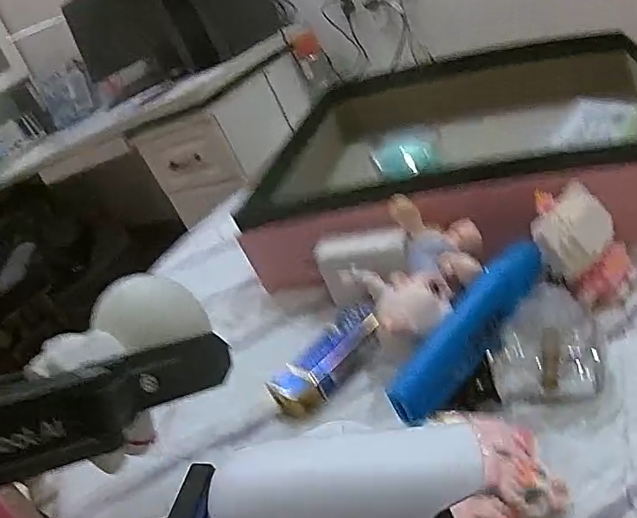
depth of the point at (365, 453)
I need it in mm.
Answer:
98 mm
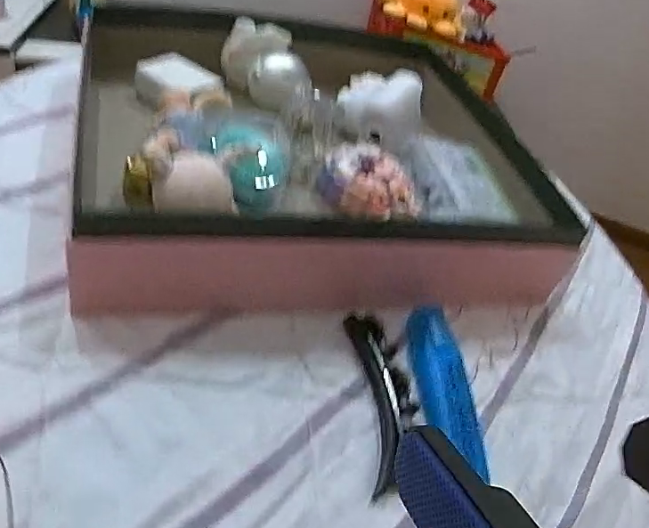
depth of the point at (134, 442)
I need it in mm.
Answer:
190 mm
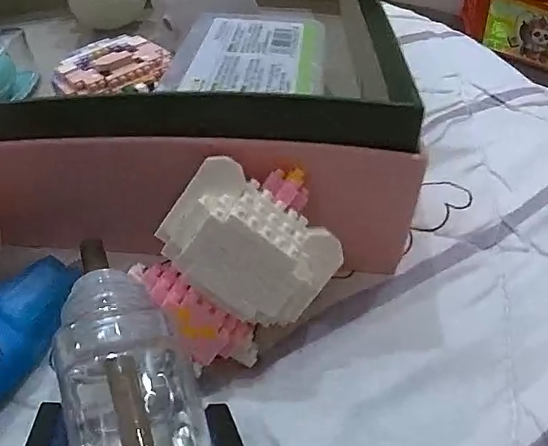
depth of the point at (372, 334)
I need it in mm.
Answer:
140 mm
